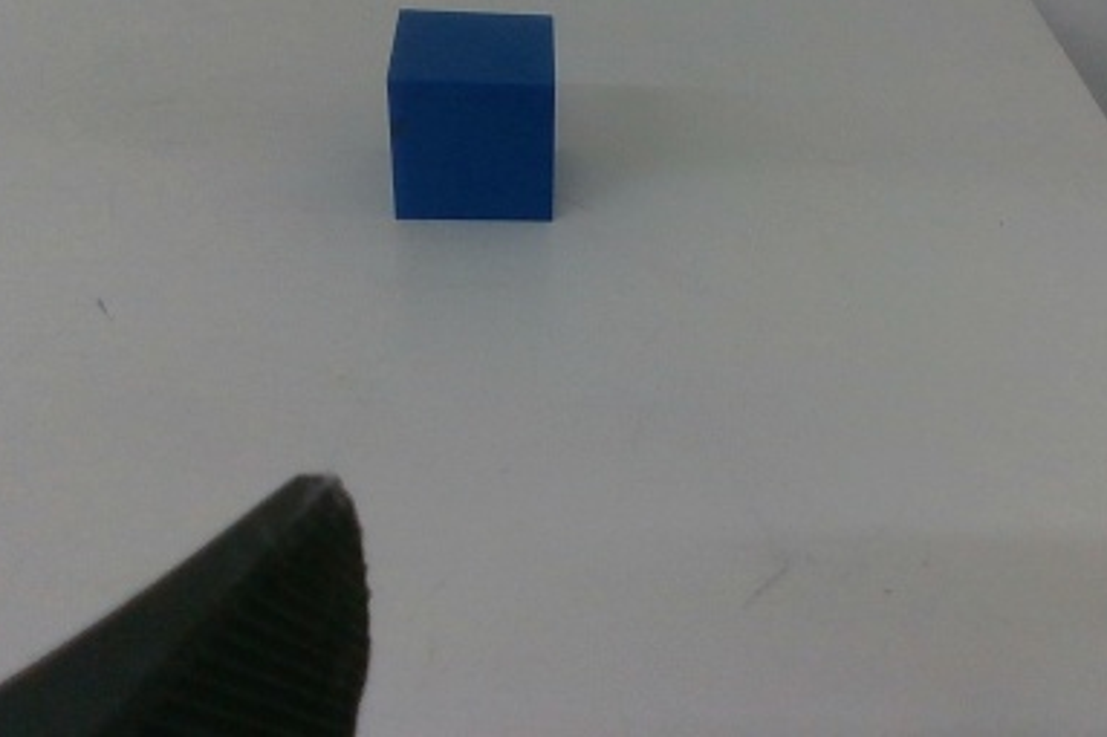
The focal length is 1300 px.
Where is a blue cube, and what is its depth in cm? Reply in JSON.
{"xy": [472, 91], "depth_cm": 40.5}
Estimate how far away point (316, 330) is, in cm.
37.4
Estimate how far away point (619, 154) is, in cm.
48.0
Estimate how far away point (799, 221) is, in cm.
44.9
